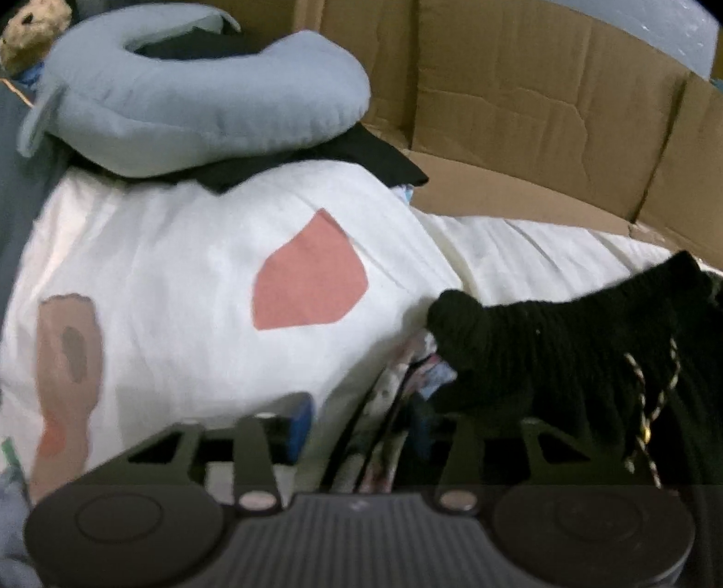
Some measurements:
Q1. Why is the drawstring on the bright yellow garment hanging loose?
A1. The garment with the drawstring is black, not yellow.

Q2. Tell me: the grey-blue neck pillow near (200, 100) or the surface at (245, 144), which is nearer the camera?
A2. grey-blue neck pillow near (200, 100)

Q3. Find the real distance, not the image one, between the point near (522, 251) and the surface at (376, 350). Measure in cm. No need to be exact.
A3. 14

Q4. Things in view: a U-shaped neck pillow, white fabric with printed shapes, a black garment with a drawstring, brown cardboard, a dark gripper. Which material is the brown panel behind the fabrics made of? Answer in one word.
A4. Cardboard

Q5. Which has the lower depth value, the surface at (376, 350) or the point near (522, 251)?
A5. surface at (376, 350)

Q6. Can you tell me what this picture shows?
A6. A dark gripper is in front of a pile of soft items, including a grey-blue neck pillow, white fabric with reddish and brown shapes, and a black garment with a drawstring, with brown cardboard behind them.

